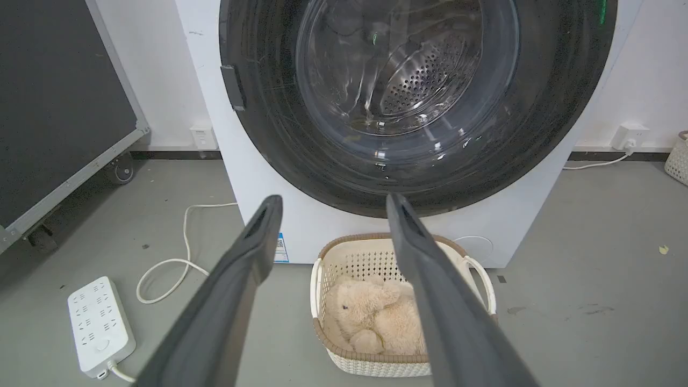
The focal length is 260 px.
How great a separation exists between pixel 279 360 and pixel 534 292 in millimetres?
586

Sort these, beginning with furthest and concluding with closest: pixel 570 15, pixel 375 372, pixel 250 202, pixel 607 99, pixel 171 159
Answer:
1. pixel 171 159
2. pixel 607 99
3. pixel 250 202
4. pixel 375 372
5. pixel 570 15

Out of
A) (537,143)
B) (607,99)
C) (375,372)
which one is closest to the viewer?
(537,143)

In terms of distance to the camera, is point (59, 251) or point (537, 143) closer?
point (537, 143)

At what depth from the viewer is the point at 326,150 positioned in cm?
43.4

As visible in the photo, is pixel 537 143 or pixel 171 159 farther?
pixel 171 159

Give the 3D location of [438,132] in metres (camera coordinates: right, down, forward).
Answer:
(0.167, -0.094, 0.457)

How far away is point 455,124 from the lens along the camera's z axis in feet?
1.446

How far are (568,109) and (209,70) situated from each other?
498mm

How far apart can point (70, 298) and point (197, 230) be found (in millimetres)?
319

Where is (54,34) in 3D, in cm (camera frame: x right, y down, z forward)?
(-80.8, -42.6, 67.9)

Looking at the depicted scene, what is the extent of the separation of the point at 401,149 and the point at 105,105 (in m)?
1.001

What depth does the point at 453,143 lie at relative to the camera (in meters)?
0.441

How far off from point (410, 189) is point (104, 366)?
2.213ft

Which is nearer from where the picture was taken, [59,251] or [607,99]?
[59,251]

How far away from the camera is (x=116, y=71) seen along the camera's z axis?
890mm

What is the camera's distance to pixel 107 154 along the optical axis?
2.835ft

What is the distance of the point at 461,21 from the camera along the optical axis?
14.96 inches

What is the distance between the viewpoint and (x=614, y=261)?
649mm

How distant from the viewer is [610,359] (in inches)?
18.65

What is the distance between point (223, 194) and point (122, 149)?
1.336ft

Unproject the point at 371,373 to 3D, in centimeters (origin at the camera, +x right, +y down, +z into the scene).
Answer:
(4.9, 31.4, 43.5)

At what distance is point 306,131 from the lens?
421 millimetres
